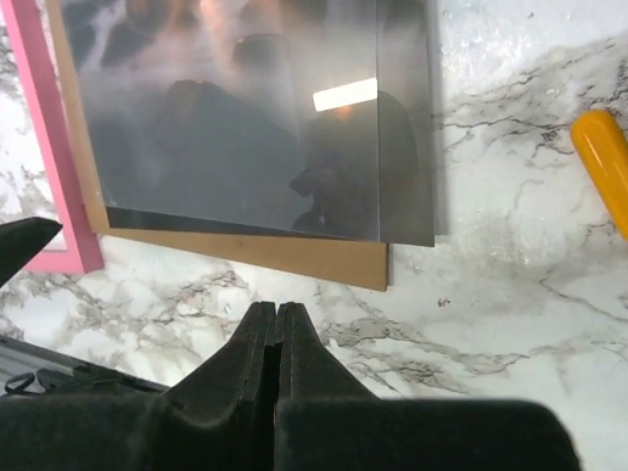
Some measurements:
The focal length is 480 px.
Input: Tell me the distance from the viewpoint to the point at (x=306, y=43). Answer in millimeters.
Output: About 260 mm
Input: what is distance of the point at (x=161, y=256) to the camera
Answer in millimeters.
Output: About 389 mm
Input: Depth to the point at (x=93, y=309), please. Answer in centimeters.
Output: About 48.2 cm
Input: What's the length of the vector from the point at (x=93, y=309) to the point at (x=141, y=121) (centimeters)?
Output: About 22.8 cm
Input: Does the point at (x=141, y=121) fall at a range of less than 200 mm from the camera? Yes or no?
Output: No
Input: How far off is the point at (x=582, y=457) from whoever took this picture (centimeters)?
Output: About 23.2 cm
